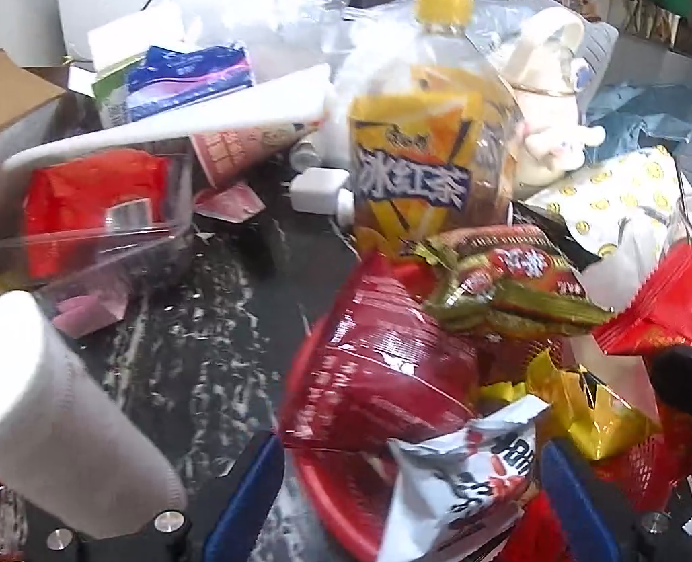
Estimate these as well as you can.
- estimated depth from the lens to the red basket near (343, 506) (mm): 132
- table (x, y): (195, 331)
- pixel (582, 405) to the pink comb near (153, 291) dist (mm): Pink comb not found.
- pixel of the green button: Not found.
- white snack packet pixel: (450, 486)
